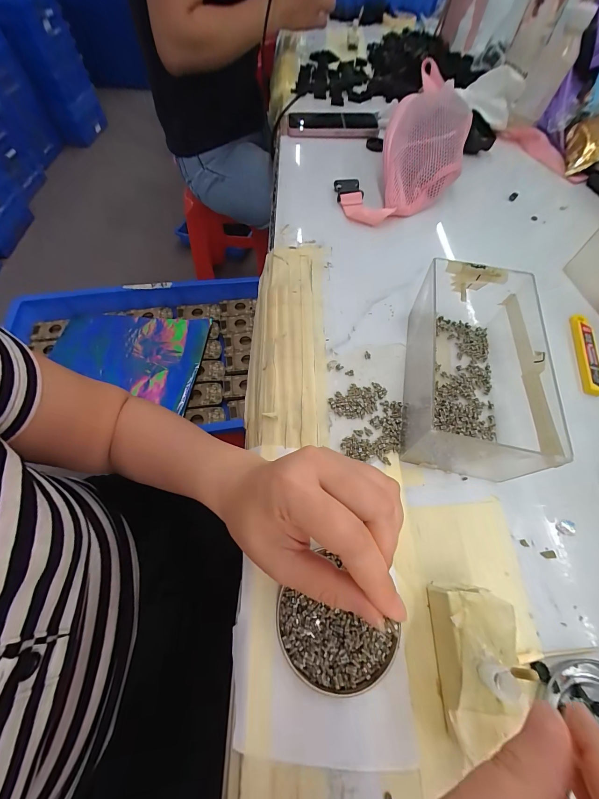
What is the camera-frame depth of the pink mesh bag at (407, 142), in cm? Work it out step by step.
Edges: (453, 81), (362, 223)
Physical span across the view ≈ 24.5 cm
Span in pixels = sqrt((453 - 362)^2 + (223 - 81)^2) = 169 px
Focal length ≈ 300 px
Depth = focal length * physical span / span in pixels = 300 * 24.5 / 169 = 43.5 cm
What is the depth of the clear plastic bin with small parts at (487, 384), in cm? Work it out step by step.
Edges: (486, 265), (486, 479)
Physical span across the view ≈ 19.1 cm
Span in pixels = 479 - 265 = 214 px
Depth = focal length * physical span / span in pixels = 300 * 19.1 / 214 = 26.8 cm
